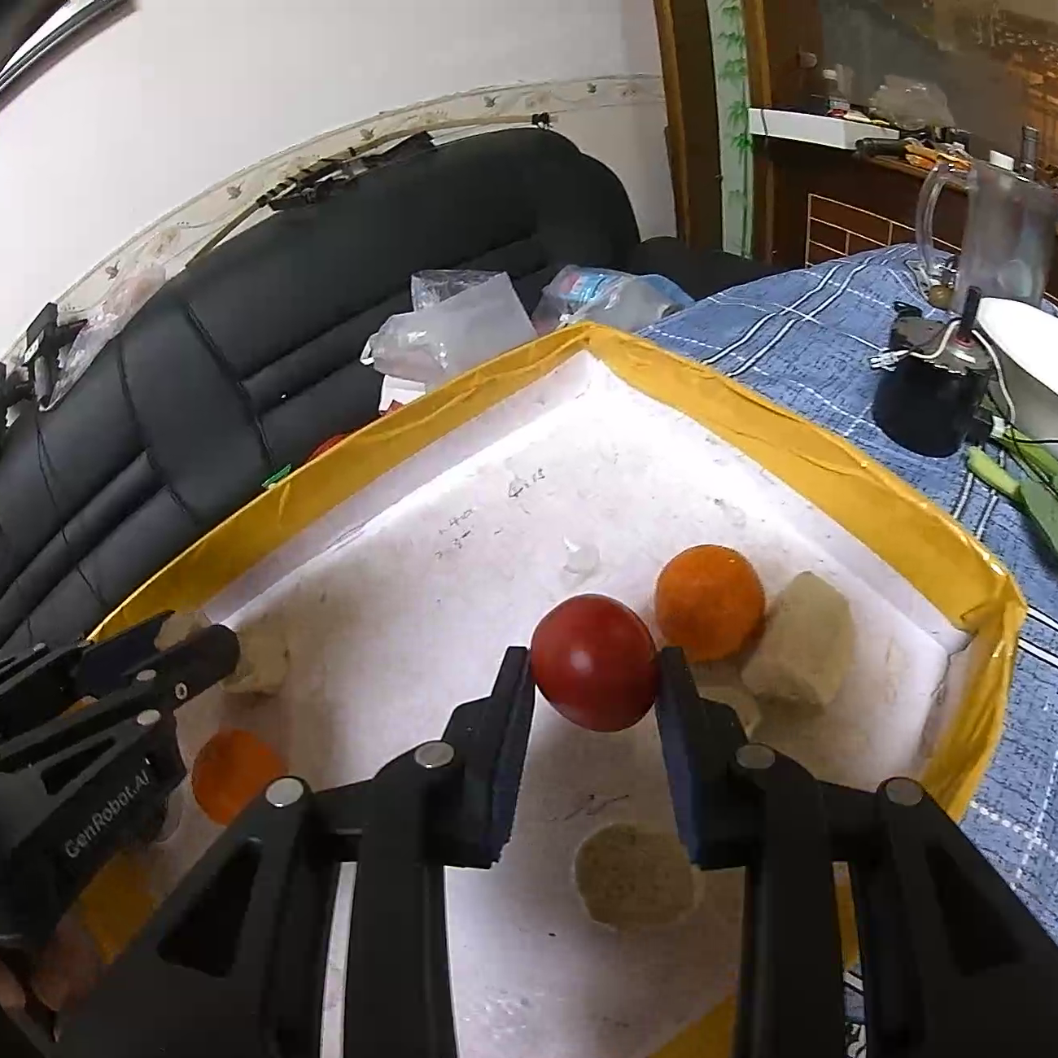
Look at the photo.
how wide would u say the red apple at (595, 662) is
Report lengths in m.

Roughly 0.031 meters.

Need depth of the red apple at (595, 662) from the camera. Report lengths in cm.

Roughly 9.9 centimeters.

